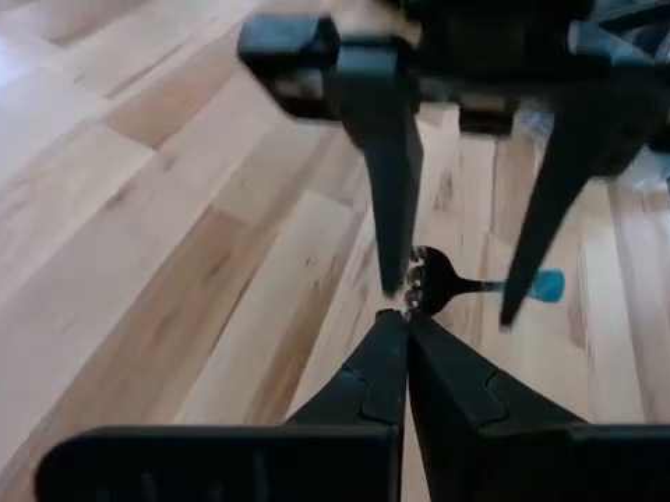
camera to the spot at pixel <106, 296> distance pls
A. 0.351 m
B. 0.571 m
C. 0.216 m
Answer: C
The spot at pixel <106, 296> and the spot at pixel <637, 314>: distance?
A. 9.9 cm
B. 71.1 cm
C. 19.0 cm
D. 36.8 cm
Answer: D
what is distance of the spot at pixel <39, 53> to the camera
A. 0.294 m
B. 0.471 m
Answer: A
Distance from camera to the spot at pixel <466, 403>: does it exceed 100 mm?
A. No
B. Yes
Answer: A
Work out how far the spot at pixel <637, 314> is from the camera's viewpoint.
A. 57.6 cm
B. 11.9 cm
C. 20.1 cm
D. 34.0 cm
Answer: D
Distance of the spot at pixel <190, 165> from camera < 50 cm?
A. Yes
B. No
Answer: A
